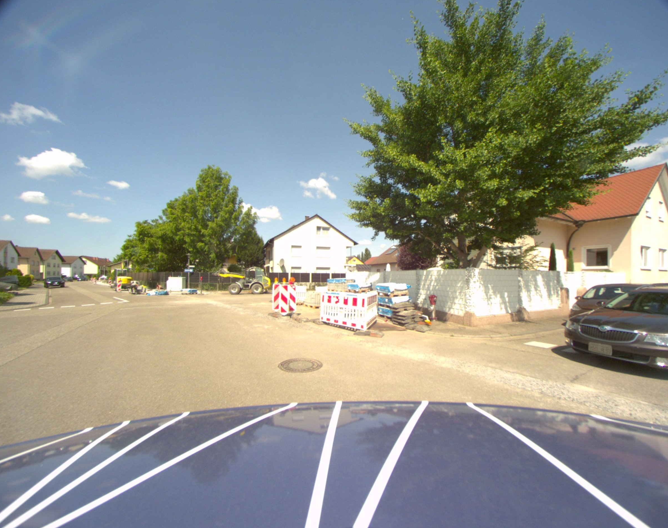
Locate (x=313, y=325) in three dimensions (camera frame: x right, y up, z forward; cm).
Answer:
(-68, -211, 869)

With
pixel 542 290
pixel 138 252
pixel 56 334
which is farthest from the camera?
pixel 138 252

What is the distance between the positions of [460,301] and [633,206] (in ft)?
46.4

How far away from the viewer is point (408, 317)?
8697 millimetres

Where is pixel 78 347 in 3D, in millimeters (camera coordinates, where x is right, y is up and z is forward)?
(-5868, -1926, 5905)

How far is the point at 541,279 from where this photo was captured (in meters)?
10.2

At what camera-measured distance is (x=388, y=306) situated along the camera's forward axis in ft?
32.0

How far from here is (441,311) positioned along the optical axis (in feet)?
31.6

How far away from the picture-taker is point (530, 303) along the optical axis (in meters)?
9.75

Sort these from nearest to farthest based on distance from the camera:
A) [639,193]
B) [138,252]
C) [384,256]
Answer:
[639,193]
[138,252]
[384,256]

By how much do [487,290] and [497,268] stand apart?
23.3ft

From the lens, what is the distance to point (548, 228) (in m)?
15.2

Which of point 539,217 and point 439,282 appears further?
point 439,282

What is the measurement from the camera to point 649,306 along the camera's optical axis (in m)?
5.56

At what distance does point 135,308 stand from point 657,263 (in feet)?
100

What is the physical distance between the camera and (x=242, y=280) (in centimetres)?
2343

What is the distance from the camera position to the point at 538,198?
7.67m

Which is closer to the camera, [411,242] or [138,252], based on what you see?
[411,242]

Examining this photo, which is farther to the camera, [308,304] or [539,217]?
[308,304]

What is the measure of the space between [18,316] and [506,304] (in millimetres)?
19711

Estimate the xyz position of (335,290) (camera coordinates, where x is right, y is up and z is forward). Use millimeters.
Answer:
(103, -1568, 15114)

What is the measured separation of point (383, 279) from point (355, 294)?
195cm

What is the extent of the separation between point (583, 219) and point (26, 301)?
3652 cm
